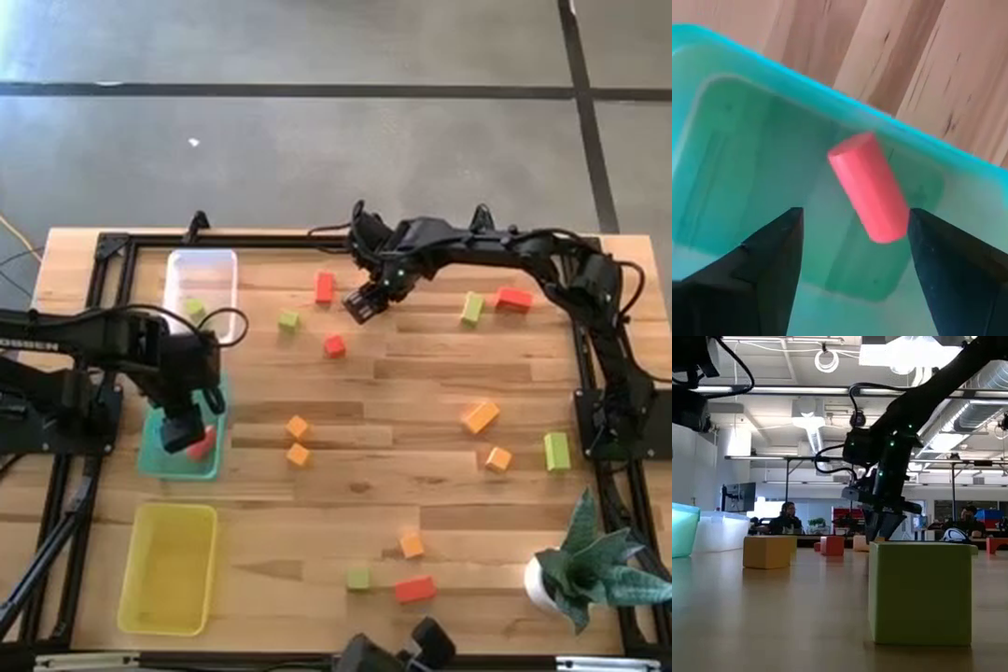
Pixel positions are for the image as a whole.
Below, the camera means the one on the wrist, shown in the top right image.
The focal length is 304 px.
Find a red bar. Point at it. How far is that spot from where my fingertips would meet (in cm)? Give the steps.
Where the fingertips would meet: pixel (861, 223), depth ≈ 11.0 cm
Red bar: pixel (870, 187), depth ≈ 16.9 cm
Forward = object depth − fingertip depth = 16.9 − 11.0 = 5.9 cm
Right of the fingertips ≈ 1.0 cm
Down from the fingertips ≈ -1.0 cm
Distance = √(forward² + right² + down²) = √(5.9² + 1.0² + (-1.0)²) = 6.1 cm
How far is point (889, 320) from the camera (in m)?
0.214
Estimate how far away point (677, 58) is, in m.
0.121
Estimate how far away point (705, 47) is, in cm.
11.9
